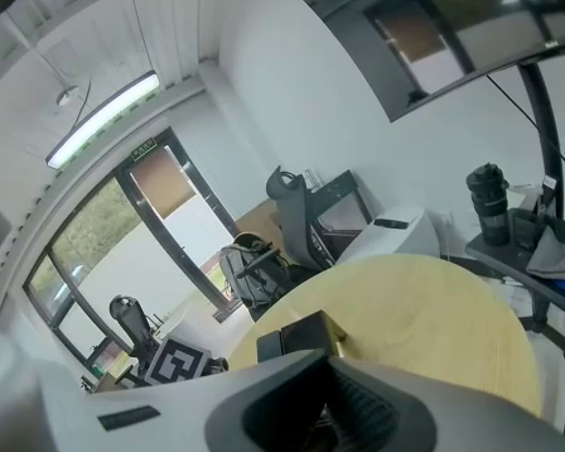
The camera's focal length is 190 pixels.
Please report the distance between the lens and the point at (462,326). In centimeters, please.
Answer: About 14.4 centimeters from the camera.
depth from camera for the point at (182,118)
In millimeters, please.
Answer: 2175 millimeters or so.
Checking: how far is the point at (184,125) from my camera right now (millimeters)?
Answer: Approximately 2192 millimeters.
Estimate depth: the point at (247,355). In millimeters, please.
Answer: Its depth is about 381 millimeters.
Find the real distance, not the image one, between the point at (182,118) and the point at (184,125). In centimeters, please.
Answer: Straight line: 10.8 centimeters.
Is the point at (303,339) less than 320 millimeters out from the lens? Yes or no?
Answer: Yes
